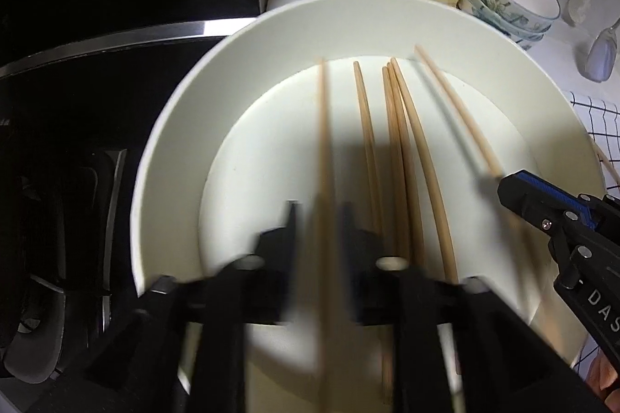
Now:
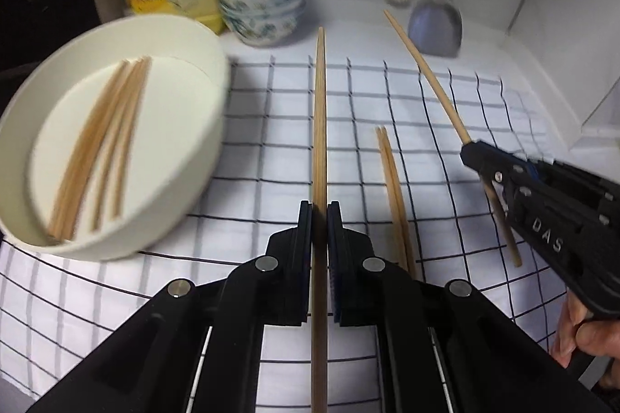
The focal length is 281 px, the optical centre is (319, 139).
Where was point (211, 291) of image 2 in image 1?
on the gripper
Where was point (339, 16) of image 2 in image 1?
hidden
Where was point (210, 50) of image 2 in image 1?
[534, 91]
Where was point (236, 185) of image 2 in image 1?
hidden
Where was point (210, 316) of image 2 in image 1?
on the gripper
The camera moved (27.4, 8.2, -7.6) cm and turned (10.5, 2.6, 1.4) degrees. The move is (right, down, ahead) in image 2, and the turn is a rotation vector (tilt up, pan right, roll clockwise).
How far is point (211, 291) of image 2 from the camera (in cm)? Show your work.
In image 1: it moves with the camera, so can't triangulate
Depth ≈ 6.8 cm
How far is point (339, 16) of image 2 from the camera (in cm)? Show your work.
In image 1: hidden, so can't triangulate
Depth ≈ 43.9 cm
